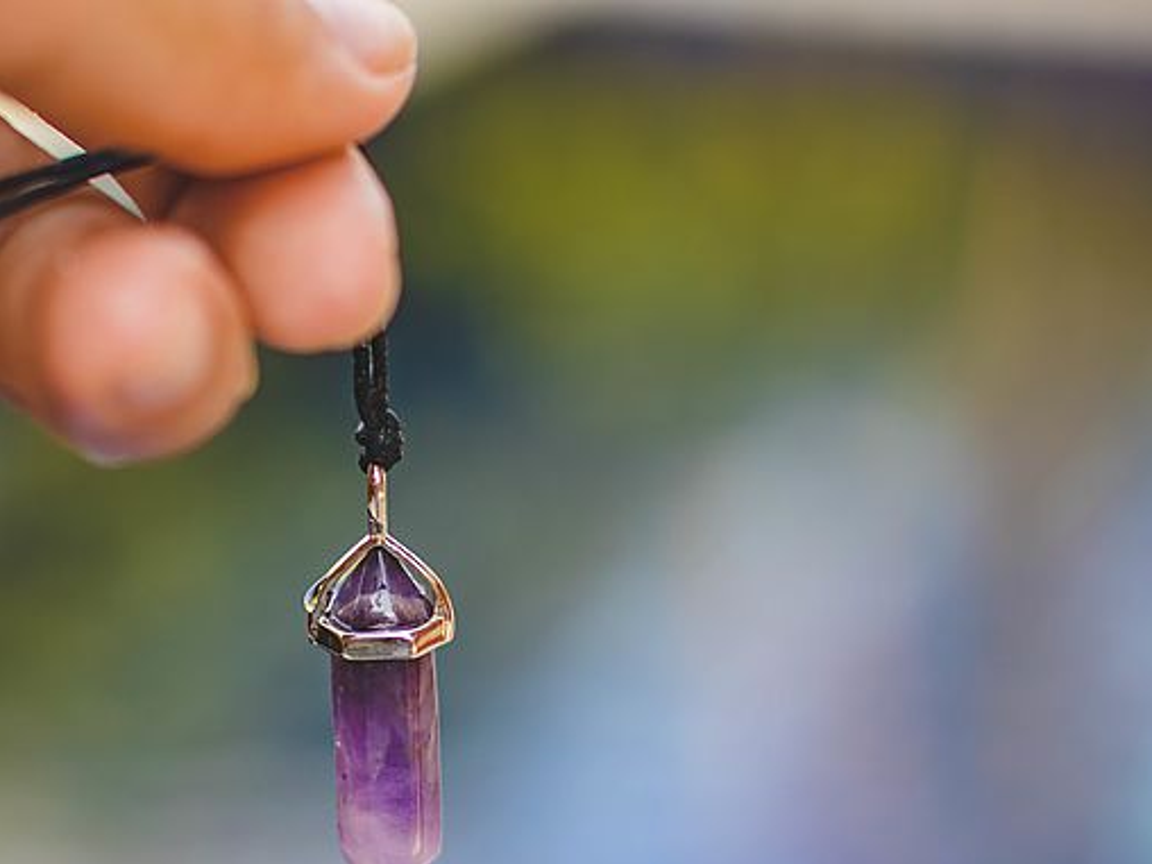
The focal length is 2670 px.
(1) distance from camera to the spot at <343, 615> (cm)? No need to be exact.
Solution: roughly 20 cm
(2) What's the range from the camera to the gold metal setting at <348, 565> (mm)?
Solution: roughly 204 mm
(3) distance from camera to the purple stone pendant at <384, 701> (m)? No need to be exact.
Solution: roughly 0.20 m
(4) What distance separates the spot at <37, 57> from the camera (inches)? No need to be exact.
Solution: roughly 7 in
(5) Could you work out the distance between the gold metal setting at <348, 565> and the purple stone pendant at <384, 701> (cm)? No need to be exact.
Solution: roughly 1 cm
